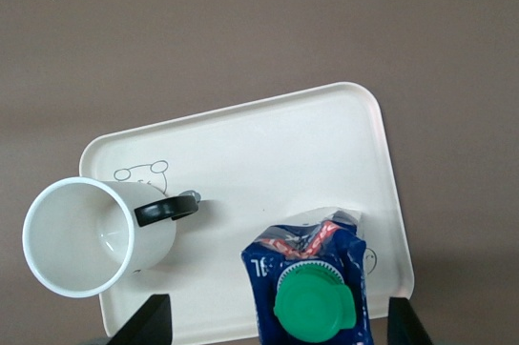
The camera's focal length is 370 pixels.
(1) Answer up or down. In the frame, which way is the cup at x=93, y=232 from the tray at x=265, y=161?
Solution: down
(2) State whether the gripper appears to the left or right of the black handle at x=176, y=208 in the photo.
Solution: right
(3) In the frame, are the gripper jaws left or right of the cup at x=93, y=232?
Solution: right
